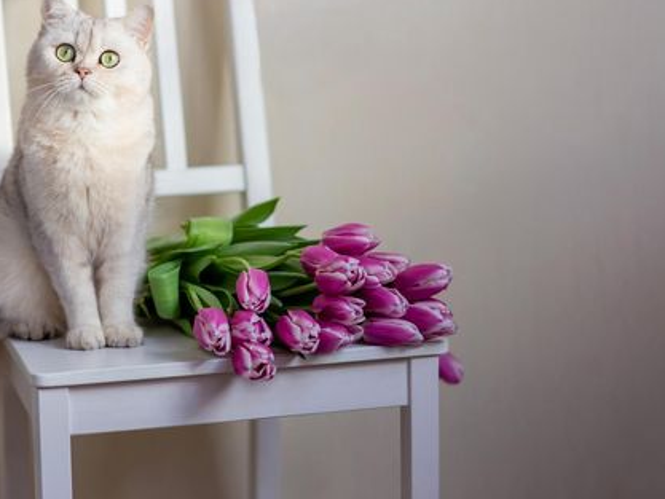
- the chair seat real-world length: 40 cm
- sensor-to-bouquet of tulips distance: 166 cm
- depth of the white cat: 165 cm
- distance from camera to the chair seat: 158 cm
